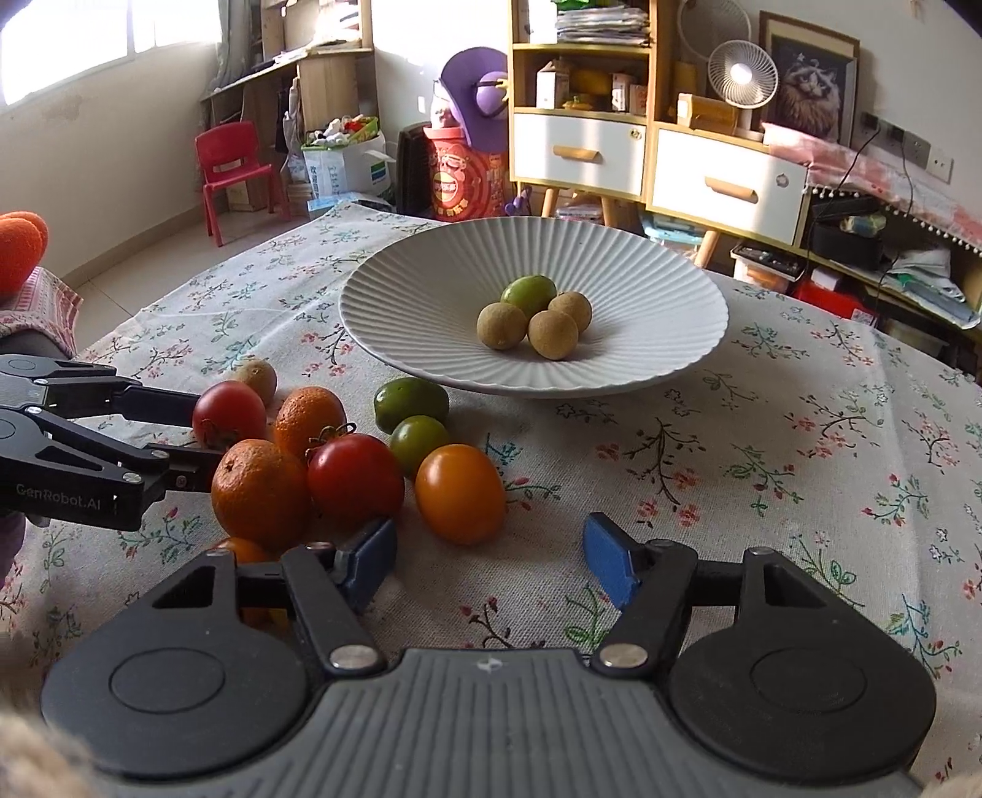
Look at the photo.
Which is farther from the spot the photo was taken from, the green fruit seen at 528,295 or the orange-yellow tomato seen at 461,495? The green fruit
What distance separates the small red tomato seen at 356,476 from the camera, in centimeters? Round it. 15 centimeters
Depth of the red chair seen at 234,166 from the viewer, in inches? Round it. 62 inches
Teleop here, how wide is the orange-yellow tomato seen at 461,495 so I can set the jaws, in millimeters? 30 millimeters
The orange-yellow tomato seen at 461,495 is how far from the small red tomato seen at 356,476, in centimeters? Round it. 4 centimeters
